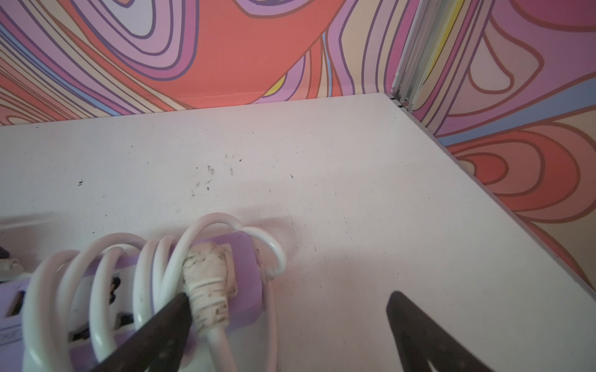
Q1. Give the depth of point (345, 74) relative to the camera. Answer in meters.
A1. Its depth is about 0.393 meters.

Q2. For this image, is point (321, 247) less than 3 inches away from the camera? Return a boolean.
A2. false

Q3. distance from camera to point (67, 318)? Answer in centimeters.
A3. 8.9 centimeters from the camera.

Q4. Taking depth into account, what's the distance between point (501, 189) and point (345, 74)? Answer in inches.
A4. Roughly 11.4 inches.

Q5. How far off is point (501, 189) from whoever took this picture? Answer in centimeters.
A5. Estimated at 26.0 centimeters.

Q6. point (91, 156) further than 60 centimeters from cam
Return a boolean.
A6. false

